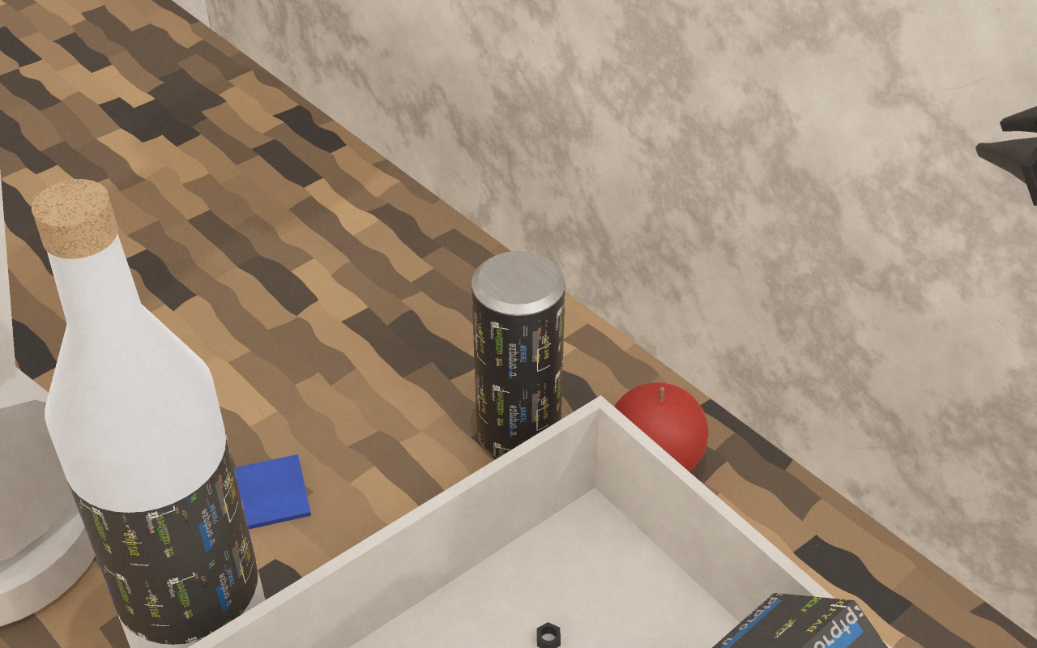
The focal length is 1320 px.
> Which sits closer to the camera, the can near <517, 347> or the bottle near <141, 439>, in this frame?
bottle
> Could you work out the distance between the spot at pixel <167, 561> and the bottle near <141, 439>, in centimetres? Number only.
8.4
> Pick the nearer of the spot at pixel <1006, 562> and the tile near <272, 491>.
tile near <272, 491>
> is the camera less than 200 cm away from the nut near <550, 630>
yep
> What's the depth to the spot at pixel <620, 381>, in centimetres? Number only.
86.8
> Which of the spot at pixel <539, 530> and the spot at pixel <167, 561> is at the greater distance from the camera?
spot at pixel <539, 530>
